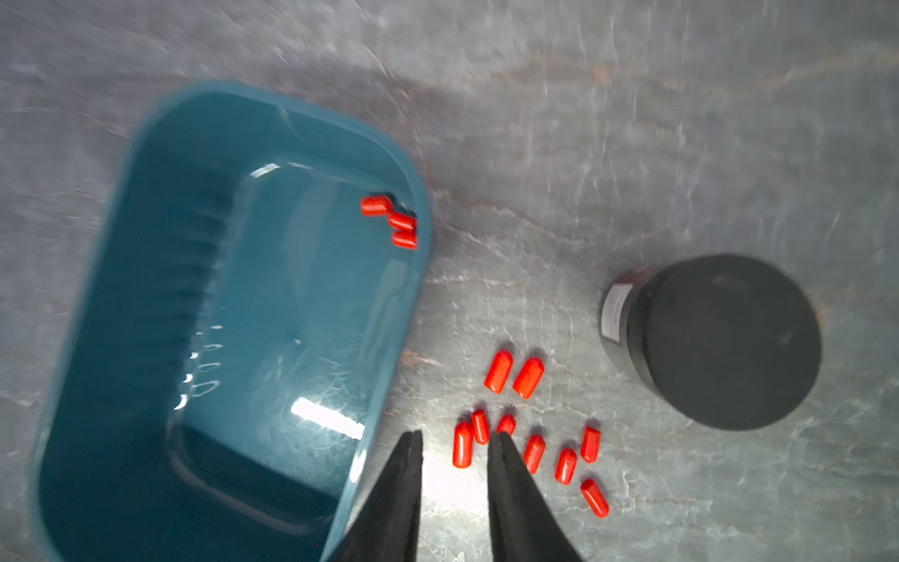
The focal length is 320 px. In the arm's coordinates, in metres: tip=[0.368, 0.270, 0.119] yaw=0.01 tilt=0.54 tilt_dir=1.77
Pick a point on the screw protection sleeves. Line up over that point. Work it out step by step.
Screw protection sleeves: pixel (498, 370)
Where the gripper would land: (472, 370)
Error right in the picture ≈ 0.017 m
Error up in the picture ≈ 0.003 m
Picture right, in the arm's axes = (cos(yaw), sin(yaw)) = (cos(0.01), sin(0.01)) = (1.000, 0.010)
Picture up, in the arm's axes = (-sin(yaw), cos(yaw)) = (-0.010, 1.000)
Move = error right · picture right + error up · picture up = 0.017 · (1.000, 0.010) + 0.003 · (-0.010, 1.000) = (0.017, 0.003) m
New position = tip + move = (0.368, 0.270) + (0.017, 0.003) = (0.385, 0.273) m
Length of the move = √(0.017² + 0.003²) = 0.017 m
Already lined up (within 0.02 m)? 0.017 < 0.02, so yes
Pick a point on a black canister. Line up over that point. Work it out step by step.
Black canister: pixel (729, 340)
Where the gripper would land: (472, 370)
Error right in the picture ≈ 0.109 m
Error up in the picture ≈ 0.028 m
Picture right, in the arm's axes = (cos(yaw), sin(yaw)) = (cos(0.01), sin(0.01)) = (1.000, 0.010)
Picture up, in the arm's axes = (-sin(yaw), cos(yaw)) = (-0.010, 1.000)
Move = error right · picture right + error up · picture up = 0.109 · (1.000, 0.010) + 0.028 · (-0.010, 1.000) = (0.109, 0.029) m
New position = tip + move = (0.368, 0.270) + (0.109, 0.029) = (0.477, 0.299) m
Length of the move = √(0.109² + 0.029²) = 0.113 m
Already lined up (within 0.02 m)? 0.113 ≥ 0.02, so no
